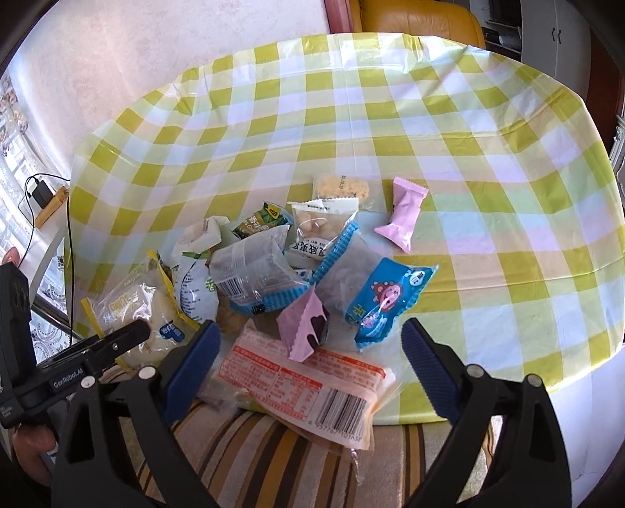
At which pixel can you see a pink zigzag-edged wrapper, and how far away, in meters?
[302,332], 0.112 meters

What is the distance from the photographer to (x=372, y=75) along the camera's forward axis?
0.384 m

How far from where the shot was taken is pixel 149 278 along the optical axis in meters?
0.164

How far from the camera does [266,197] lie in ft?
0.946

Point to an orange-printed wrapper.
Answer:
[305, 386]

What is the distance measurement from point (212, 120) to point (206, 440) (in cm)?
55.4

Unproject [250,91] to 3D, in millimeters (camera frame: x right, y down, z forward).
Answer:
(-133, -363, 424)

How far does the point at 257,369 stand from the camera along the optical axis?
126 millimetres

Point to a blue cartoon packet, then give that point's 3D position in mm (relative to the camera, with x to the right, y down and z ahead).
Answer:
(385, 301), at (47, 28, 146)

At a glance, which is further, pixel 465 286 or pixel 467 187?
pixel 467 187

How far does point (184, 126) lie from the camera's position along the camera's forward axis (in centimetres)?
42.8

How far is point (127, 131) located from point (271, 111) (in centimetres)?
31.7

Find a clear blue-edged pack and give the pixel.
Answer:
(254, 273)

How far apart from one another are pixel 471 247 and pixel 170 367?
0.248 m

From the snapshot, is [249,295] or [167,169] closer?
[249,295]

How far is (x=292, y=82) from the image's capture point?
0.411 m

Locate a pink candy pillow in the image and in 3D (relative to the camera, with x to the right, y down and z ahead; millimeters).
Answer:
(404, 213), at (85, -41, 207)

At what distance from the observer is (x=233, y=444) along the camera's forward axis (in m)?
0.121

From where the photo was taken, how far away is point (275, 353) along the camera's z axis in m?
0.132

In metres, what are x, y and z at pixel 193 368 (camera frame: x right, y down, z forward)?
(-0.046, 0.043, 0.079)

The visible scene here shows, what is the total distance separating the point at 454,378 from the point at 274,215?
214mm

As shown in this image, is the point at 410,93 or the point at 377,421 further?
the point at 410,93
